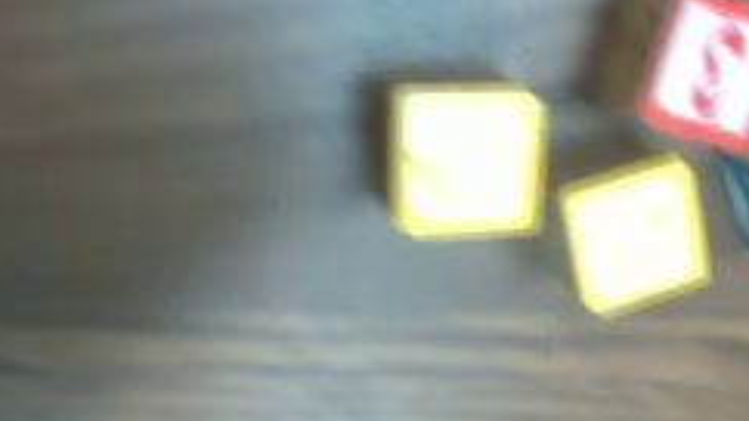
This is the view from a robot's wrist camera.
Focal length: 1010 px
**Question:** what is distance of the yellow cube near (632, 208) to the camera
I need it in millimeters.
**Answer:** 223 millimeters.

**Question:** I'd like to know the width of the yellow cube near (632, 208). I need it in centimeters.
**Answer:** 3.2 centimeters.

